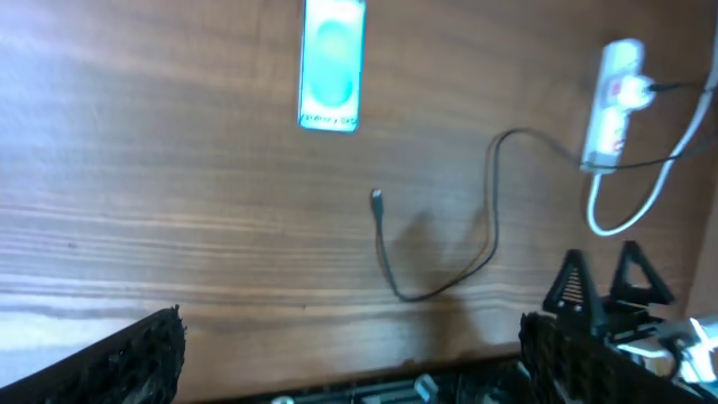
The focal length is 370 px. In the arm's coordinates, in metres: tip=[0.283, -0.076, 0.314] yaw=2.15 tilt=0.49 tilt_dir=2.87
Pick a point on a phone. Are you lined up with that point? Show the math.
Phone: at (332, 37)
Going straight down, the gripper lands at: (246, 194)
Offset right in the image ≈ 0.096 m
Offset up in the image ≈ 0.172 m
Image right, in the arm's axes = (cos(yaw), sin(yaw)) = (cos(2.15), sin(2.15)) = (-0.547, 0.837)
Image up, in the arm's axes = (-sin(yaw), cos(yaw)) = (-0.837, -0.547)
Move = offset right * image right + offset up * image up = 0.096 * (-0.547, 0.837) + 0.172 * (-0.837, -0.547) = (-0.196, -0.014) m
New position = tip + move = (0.283, -0.076) + (-0.196, -0.014) = (0.087, -0.090) m
Length of the move = sqrt((-0.196)^2 + (-0.014)^2) = 0.196 m
Lined up (within 0.02 m)? 0.196 >= 0.02, so no
